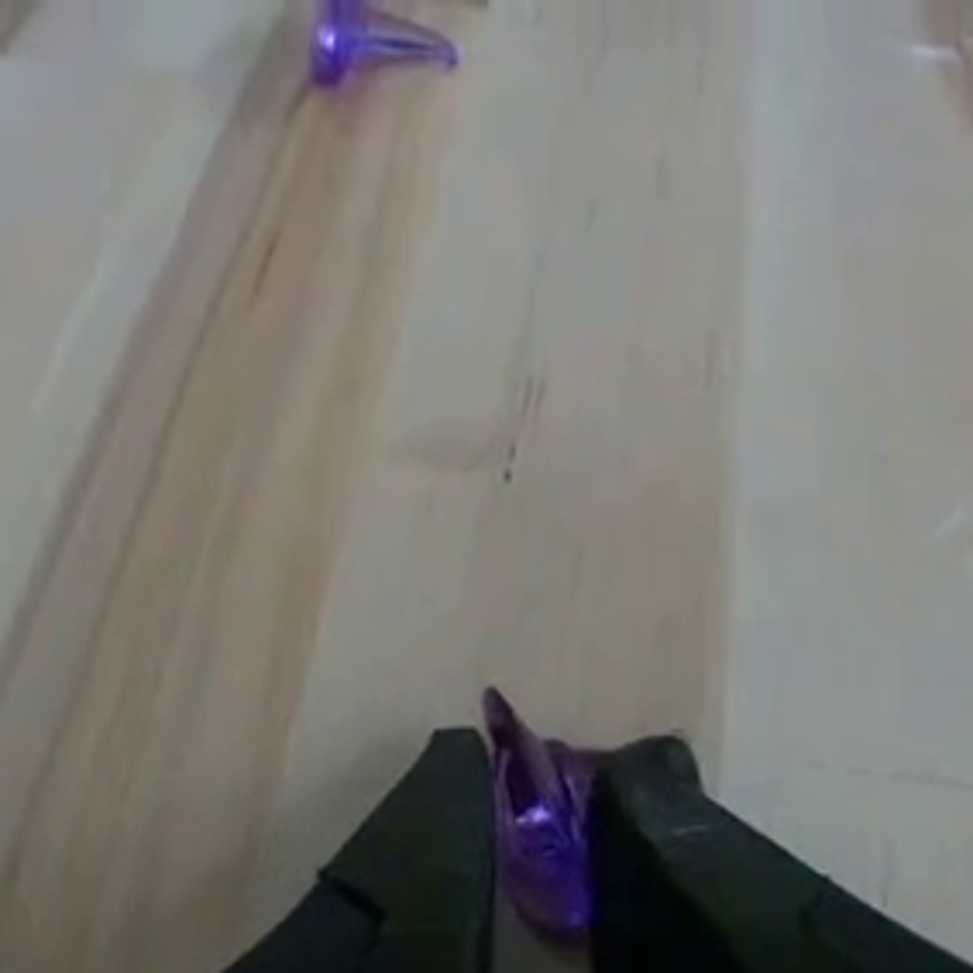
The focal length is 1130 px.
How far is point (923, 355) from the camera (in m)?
0.141
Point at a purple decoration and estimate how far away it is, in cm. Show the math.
Pixel: (541, 771)
Endpoints: (539, 736), (556, 935)
Apparent size = √((556 − 539)² + (935 − 736)²) = 200 px
True size ≈ 1.9 cm
Distance from the camera = focal length × true size ÷ apparent size = 1130 × 1.9 ÷ 200 = 10.7 cm
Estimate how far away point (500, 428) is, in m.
0.135
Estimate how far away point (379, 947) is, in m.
0.066
